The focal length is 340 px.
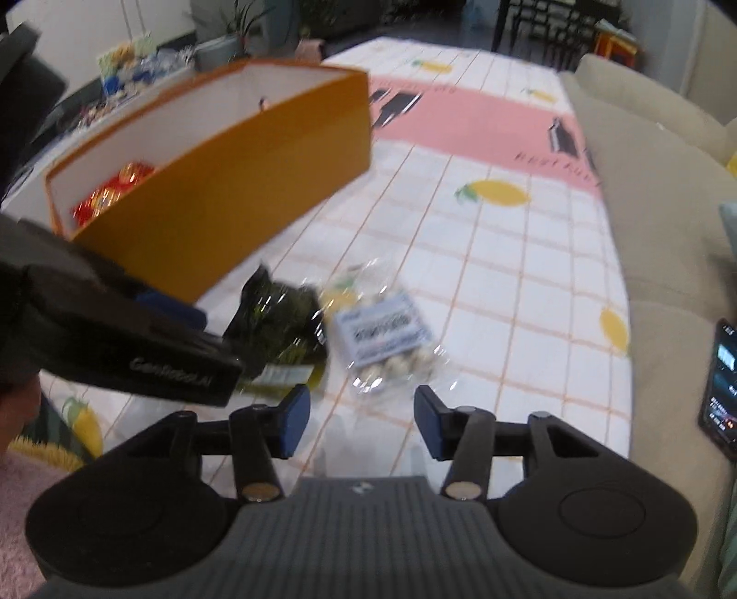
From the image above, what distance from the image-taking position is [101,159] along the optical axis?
270 mm

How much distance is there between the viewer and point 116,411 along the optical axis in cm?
21.2

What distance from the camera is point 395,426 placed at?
0.203 m

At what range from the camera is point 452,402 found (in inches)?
8.28

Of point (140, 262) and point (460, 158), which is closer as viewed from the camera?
point (140, 262)

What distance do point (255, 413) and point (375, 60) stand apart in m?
0.834

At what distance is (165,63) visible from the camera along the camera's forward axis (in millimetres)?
1244

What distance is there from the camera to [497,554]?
0.039m

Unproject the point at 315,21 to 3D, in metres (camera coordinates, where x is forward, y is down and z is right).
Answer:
(2.178, -2.516, -0.420)

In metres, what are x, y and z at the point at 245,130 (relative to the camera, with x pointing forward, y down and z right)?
(0.209, -0.128, -0.083)

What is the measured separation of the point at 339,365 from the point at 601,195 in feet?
1.269

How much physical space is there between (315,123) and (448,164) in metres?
0.173

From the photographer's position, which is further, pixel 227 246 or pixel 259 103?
pixel 259 103

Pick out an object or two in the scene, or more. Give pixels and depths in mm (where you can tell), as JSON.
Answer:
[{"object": "beige sofa", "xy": [653, 194]}, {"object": "dark packet", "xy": [281, 322], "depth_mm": 206}, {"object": "phone", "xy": [723, 382]}, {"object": "clear bag", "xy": [387, 336]}]

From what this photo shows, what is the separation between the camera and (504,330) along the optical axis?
0.237 meters

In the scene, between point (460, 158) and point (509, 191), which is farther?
point (460, 158)

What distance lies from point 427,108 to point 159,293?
473 millimetres

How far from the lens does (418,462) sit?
0.190 m
